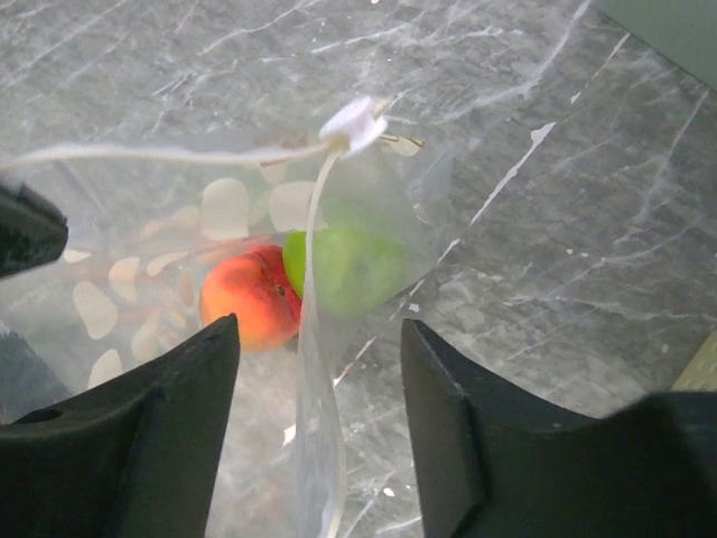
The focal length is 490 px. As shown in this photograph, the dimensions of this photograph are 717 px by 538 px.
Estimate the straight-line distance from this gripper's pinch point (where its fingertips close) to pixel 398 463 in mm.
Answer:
264

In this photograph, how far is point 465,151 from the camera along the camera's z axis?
0.383 m

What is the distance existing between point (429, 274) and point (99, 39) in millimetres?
375

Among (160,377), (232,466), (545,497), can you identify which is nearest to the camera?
(545,497)

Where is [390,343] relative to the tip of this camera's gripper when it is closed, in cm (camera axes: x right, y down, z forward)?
(3.6, 4.0, 23.3)

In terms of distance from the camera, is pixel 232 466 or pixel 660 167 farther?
pixel 232 466

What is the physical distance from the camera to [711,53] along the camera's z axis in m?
0.323

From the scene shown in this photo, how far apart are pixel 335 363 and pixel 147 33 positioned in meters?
0.344

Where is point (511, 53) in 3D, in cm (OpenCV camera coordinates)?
(11.9, -16.9, 38.3)

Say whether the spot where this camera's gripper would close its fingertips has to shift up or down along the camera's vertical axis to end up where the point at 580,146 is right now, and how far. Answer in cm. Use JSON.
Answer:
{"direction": "up", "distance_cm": 11.0}

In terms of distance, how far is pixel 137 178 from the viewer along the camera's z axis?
1.394ft

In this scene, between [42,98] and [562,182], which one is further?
[42,98]

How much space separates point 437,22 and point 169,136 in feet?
0.812

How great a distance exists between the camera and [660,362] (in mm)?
352

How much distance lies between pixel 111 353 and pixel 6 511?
16.28 inches

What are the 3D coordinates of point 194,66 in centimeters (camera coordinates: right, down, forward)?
(-14.7, -18.0, 42.5)

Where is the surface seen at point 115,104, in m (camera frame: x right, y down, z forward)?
(-0.223, -0.151, 0.435)

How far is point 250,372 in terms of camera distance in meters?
0.397

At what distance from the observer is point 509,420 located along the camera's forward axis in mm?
70

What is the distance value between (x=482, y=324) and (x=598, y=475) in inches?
13.22

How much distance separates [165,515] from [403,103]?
362 millimetres

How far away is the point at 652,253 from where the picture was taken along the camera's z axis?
35.8 cm

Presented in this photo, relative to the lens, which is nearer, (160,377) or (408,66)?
(160,377)

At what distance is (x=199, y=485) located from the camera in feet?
0.353

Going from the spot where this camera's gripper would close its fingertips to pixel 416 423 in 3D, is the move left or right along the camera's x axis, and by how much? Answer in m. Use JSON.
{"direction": "right", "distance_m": 0.026}

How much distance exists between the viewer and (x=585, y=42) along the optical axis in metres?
0.375

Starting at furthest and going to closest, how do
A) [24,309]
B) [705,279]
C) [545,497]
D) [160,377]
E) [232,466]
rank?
[24,309]
[232,466]
[705,279]
[160,377]
[545,497]
